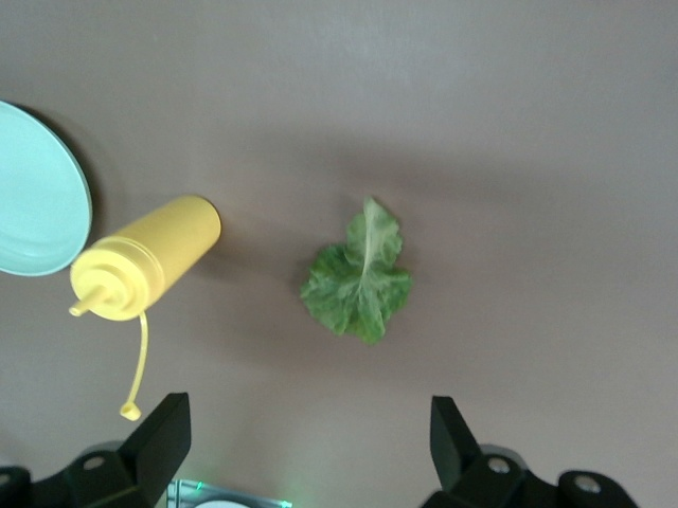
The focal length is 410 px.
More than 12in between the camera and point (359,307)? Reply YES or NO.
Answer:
YES
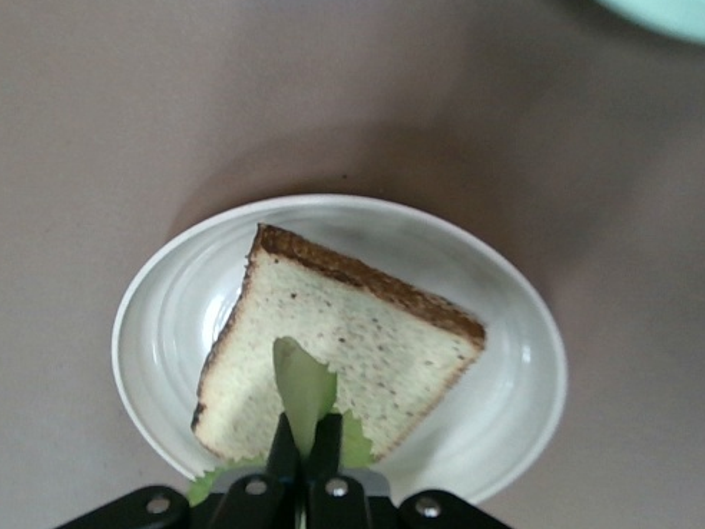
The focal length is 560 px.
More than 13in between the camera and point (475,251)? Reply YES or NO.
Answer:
NO
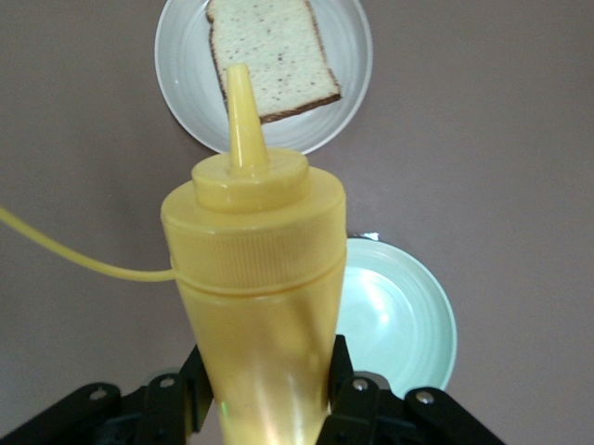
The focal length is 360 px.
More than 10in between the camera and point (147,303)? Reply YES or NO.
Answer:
YES
